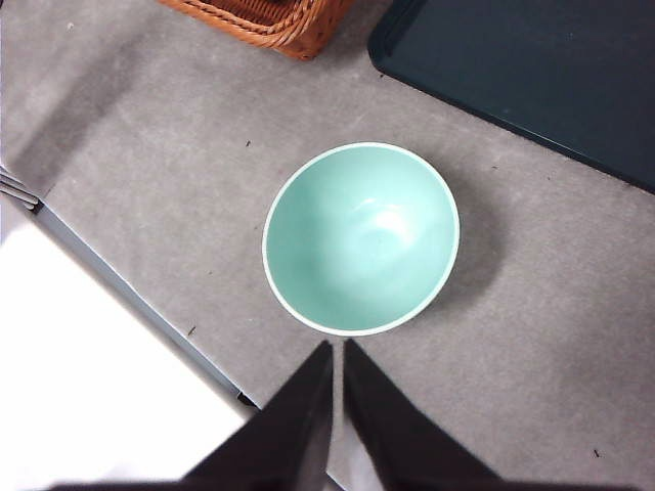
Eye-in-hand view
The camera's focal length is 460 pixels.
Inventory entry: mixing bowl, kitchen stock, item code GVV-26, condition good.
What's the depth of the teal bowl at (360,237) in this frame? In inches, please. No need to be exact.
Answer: 13
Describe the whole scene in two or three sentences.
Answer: An empty mint-green bowl sits on a mottled grey-brown surface, with part of a brown woven basket and a dark tray at the top of the view. A bright white panel with a grey edge fills the lower left. Dark, blurry gripper fingers reach in from the bottom.
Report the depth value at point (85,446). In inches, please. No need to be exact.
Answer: 14
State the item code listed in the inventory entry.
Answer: The item code is GVV-26.
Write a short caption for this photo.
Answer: Gripper approaching an empty mint bowl
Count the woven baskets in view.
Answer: One
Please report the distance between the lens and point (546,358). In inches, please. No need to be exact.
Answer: 11
